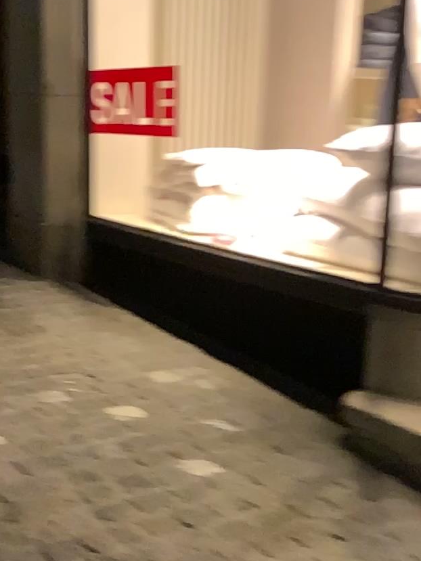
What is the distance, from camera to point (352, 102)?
4756 mm

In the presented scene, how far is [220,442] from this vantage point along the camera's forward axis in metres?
2.96

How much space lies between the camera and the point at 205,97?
4.86m

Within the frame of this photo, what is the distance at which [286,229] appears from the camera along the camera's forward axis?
12.3 ft

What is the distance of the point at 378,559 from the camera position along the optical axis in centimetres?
234

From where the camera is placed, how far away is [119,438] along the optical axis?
9.69 feet

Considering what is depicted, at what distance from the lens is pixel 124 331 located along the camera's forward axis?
3.98m

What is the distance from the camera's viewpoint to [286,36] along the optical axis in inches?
195

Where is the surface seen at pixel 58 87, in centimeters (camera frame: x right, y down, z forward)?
(-64, -80, 458)

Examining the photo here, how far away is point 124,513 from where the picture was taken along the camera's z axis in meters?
2.50
